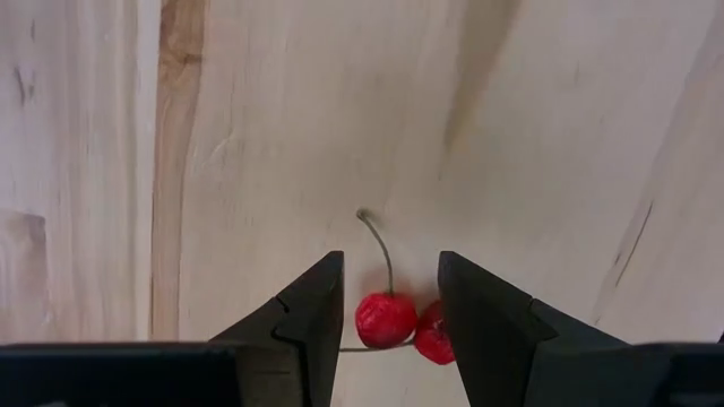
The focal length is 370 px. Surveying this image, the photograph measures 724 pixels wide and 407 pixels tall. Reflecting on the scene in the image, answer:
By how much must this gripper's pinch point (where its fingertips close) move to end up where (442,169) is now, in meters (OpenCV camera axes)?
(0.018, -0.033, 0.023)

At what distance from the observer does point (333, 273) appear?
88mm

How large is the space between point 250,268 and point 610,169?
0.460ft

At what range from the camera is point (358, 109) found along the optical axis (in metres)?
0.13

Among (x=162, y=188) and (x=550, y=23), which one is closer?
(x=550, y=23)

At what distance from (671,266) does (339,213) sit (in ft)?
0.42

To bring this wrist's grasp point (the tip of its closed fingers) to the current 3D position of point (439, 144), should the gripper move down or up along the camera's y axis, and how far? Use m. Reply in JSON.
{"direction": "up", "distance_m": 0.041}

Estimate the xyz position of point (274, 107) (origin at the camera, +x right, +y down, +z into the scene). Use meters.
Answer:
(-0.032, -0.035, 0.130)

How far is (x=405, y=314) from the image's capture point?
0.14 meters

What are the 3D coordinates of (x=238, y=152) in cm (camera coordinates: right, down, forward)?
(-4.7, -2.0, 13.6)

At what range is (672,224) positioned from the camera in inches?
5.23

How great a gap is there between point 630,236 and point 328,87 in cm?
12.4

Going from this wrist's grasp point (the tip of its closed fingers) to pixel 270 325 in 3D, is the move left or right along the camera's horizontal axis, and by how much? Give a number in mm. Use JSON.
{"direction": "left", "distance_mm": 26}

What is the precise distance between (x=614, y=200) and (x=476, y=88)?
65 mm

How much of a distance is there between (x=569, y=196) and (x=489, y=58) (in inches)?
2.26

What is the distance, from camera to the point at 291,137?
0.13m

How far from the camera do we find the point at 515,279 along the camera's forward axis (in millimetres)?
143

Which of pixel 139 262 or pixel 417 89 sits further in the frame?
pixel 139 262

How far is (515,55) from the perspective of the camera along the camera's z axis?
0.397 ft

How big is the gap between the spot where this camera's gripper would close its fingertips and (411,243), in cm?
3.3

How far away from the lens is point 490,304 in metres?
0.07

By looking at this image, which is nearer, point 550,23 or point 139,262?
point 550,23

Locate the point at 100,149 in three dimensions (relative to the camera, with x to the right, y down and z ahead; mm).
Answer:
(-101, -22, 138)

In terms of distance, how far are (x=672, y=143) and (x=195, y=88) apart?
168mm

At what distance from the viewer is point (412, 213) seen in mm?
138
